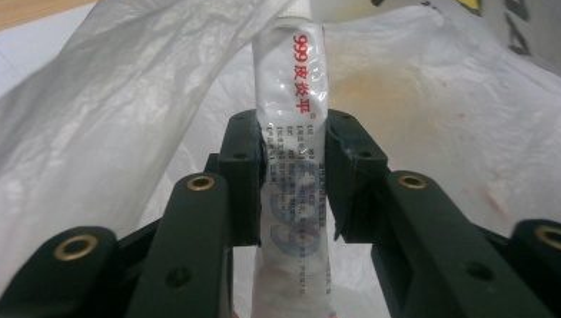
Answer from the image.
**Question:** Please report the distance between the lens and the white tube at (x=292, y=164).
(a) 10 cm
(b) 6 cm
**Answer:** a

**Question:** quick check: point (x=535, y=171) or point (x=309, y=265) closer to cam?
(a) point (x=535, y=171)
(b) point (x=309, y=265)
**Answer:** b

**Question:** what depth is point (x=296, y=252) at
(a) 3 cm
(b) 6 cm
(c) 2 cm
(d) 11 cm
**Answer:** d

**Question:** Of point (x=405, y=278) and point (x=318, y=158), which has the smaller depth?
(a) point (x=405, y=278)
(b) point (x=318, y=158)
**Answer:** a

**Question:** Between point (x=535, y=171) and the white tube at (x=292, y=164), how far is it?
(a) 13 cm
(b) 7 cm
(c) 25 cm
**Answer:** c

**Question:** Estimate depth: point (x=15, y=106).
(a) 12 cm
(b) 21 cm
**Answer:** b

**Question:** Give the depth of point (x=384, y=166) relative to the camera.
(a) 13 cm
(b) 8 cm
(c) 21 cm
**Answer:** b

**Question:** I'm wondering how far point (x=15, y=106) is from point (x=384, y=166).
(a) 25 cm
(b) 12 cm
**Answer:** a

